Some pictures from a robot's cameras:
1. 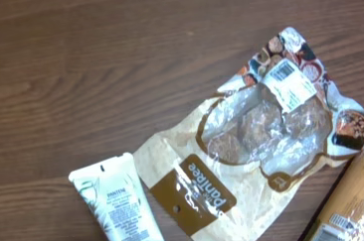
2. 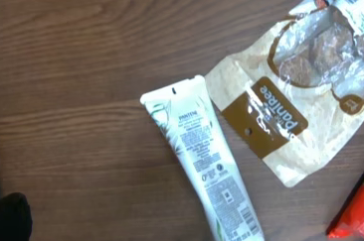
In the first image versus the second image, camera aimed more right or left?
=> right
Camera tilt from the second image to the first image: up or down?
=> up
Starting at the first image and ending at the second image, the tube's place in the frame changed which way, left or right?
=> right
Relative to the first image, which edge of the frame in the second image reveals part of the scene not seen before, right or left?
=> left
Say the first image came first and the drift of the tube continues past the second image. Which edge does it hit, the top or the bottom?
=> the top
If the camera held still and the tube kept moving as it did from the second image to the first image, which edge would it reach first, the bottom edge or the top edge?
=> the bottom edge
